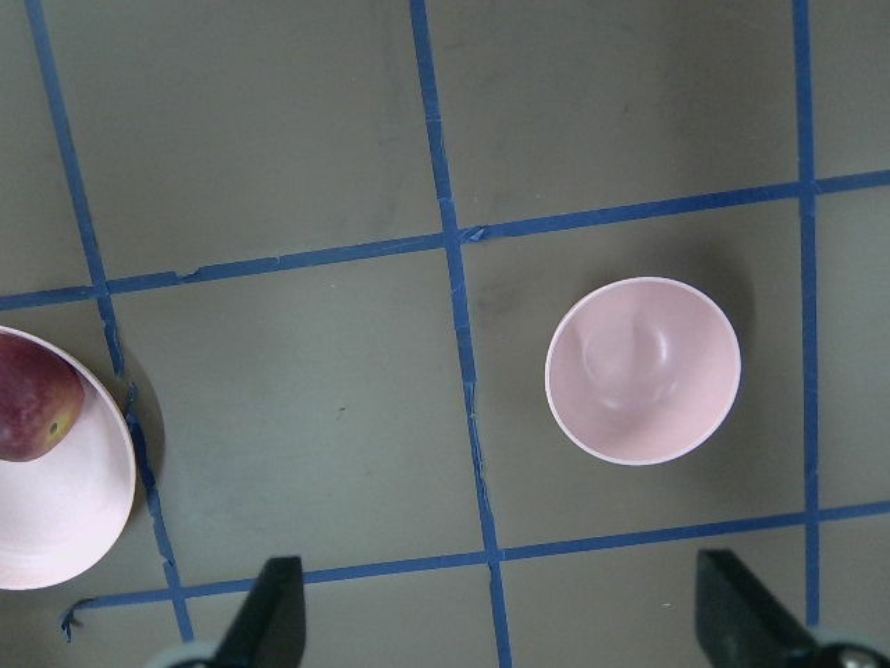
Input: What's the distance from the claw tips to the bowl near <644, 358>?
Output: Around 310 mm to the bowl near <644, 358>.
